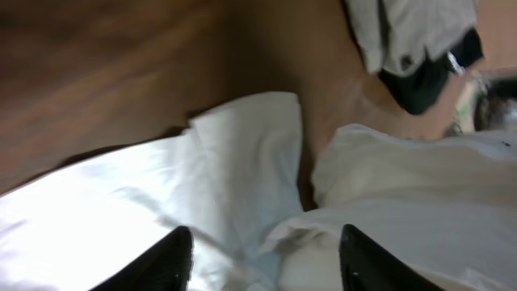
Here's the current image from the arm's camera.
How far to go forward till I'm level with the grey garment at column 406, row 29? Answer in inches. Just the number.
10.9
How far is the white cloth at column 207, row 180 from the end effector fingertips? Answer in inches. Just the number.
5.7
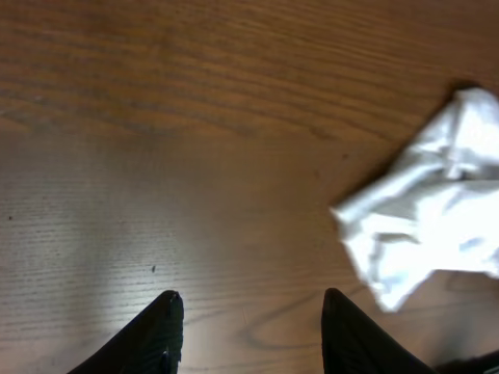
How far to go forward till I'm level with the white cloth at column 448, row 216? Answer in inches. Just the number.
10.5
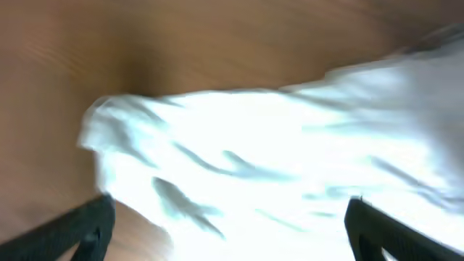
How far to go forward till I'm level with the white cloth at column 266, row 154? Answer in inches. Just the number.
7.0
